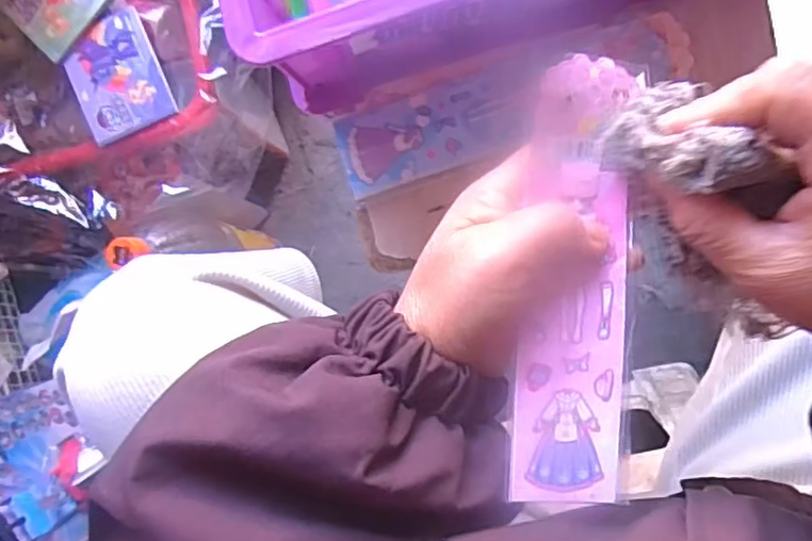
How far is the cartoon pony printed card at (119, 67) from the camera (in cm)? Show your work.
Opposite edges: (100, 18), (148, 127)
Actual size ≈ 9.7 cm
Apparent size = sqrt((148 - 100)^2 + (127 - 18)^2) = 119 px
Focal length ≈ 630 px
Depth = focal length * actual size / apparent size = 630 * 9.7 / 119 = 51.4 cm
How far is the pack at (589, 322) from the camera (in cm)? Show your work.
Opposite edges: (589, 55), (562, 503)
Actual size ≈ 18.1 cm
Apparent size = sqrt((589 - 562)^2 + (503 - 55)^2) = 449 px
Depth = focal length * actual size / apparent size = 630 * 18.1 / 449 = 25.4 cm
